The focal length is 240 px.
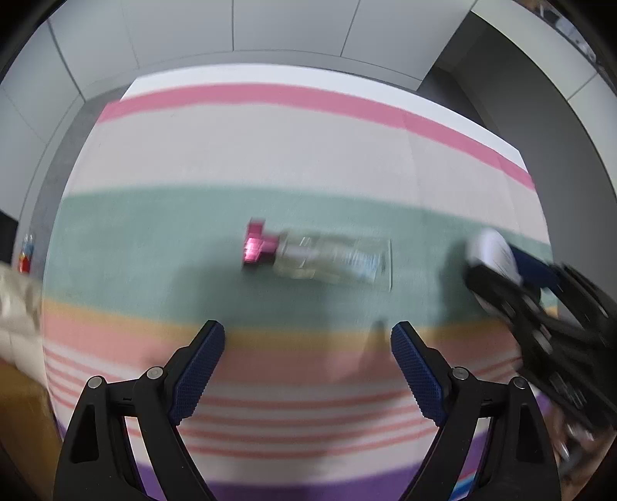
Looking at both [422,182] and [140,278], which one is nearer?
[140,278]

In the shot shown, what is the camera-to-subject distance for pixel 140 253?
0.396ft

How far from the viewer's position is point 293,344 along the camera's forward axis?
0.415 ft

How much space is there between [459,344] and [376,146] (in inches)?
6.51

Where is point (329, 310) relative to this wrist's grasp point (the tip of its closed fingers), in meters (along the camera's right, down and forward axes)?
(0.013, -0.007, 0.003)

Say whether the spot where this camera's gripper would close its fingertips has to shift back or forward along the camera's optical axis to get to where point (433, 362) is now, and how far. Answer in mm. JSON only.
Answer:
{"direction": "back", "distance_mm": 54}

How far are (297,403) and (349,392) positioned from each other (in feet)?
0.103

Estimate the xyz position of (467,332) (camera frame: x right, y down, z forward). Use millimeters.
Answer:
(122, 55, 147)

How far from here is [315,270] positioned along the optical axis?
0.136 meters

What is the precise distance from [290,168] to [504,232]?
21.5 cm

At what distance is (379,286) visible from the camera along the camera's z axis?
0.461 ft

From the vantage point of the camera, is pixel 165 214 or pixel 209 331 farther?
pixel 165 214

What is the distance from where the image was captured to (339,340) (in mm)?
130

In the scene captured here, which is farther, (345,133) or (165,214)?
(345,133)

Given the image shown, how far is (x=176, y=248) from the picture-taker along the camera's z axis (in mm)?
126

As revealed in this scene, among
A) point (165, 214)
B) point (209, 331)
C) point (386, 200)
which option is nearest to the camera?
point (209, 331)

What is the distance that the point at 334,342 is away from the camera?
13.0cm

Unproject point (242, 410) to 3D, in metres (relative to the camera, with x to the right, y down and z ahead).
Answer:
(-0.037, 0.084, 0.113)

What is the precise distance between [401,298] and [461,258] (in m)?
0.068

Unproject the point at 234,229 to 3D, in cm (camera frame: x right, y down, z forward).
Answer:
(-4.3, -1.8, 13.4)

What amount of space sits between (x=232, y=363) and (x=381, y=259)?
0.354 feet

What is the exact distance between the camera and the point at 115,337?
0.348 ft

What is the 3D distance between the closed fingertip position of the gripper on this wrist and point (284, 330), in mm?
13

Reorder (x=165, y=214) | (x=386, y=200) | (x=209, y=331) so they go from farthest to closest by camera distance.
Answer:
(x=386, y=200) → (x=165, y=214) → (x=209, y=331)

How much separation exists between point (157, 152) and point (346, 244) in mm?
152

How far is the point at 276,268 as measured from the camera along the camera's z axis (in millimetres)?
133

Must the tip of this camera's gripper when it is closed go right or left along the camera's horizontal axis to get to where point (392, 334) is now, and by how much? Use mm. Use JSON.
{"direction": "right", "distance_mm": 45}
